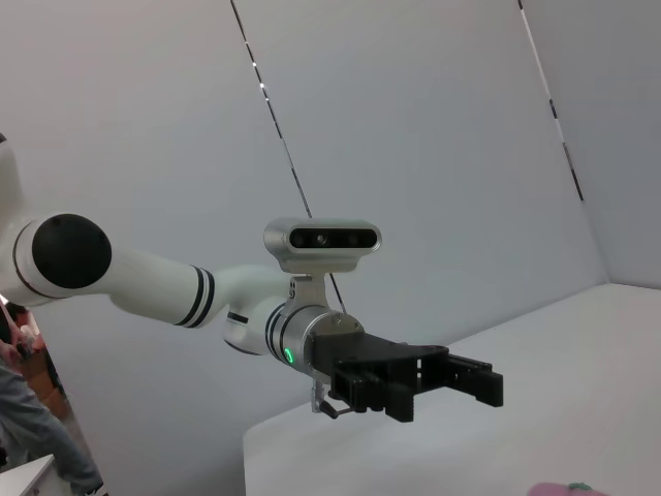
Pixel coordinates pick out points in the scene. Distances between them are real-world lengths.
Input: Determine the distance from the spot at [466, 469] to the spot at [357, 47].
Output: Roughly 60.6cm.
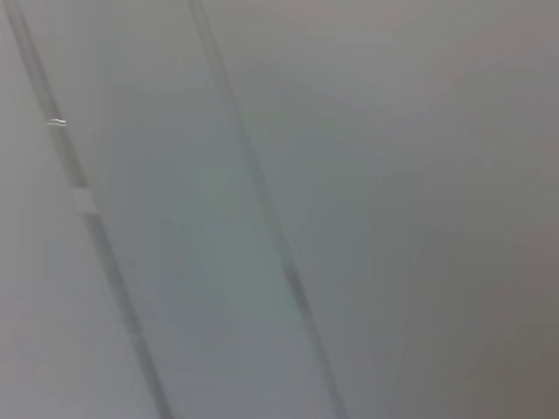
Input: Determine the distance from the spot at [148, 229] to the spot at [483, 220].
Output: Roughly 33.0cm.
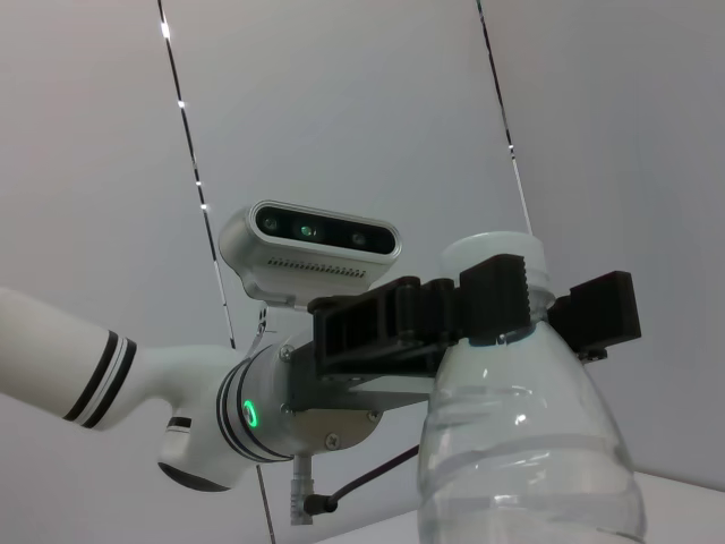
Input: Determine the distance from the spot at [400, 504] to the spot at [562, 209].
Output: Roughly 40.6cm.
